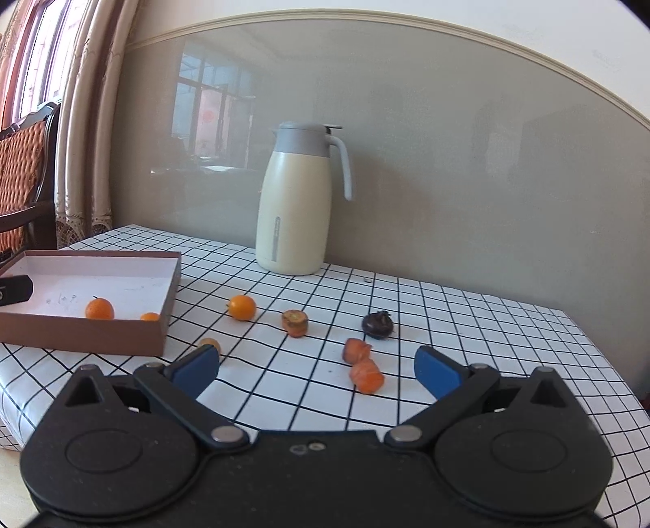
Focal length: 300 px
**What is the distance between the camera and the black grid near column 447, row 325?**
I'd say 0.452 m.

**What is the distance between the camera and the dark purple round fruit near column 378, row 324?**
I'd say 0.389 m.

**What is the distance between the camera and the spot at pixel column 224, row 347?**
I'd say 0.336 m.

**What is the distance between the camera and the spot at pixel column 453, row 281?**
I'd say 0.619 m.

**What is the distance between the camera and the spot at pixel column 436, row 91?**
I'd say 0.501 m.

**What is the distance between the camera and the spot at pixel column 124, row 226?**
I'd say 0.702 m.

